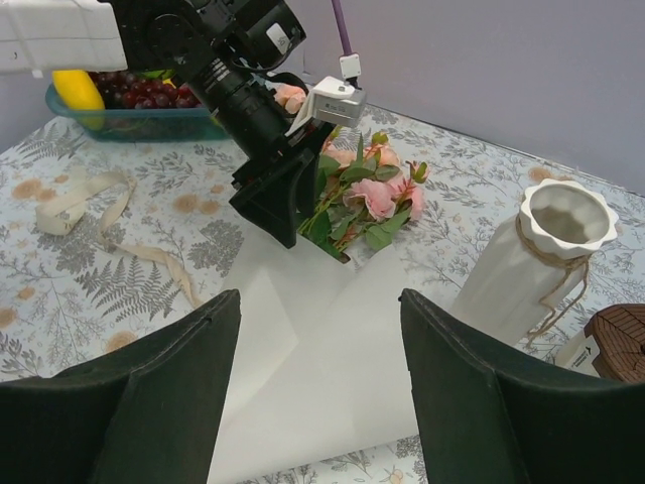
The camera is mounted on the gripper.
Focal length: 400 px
Query: If you numbered the flowers @ x=373, y=197 and the vase @ x=534, y=252 from right to left, which would get number 1: the vase @ x=534, y=252 or the flowers @ x=373, y=197?
Options: the flowers | the vase
Result: the vase
Query: Looking from the camera, where would a wedge on the vase @ x=534, y=252 stop it from drifting sideways into the flowers @ x=373, y=197, right or left?
Options: left | right
Result: left
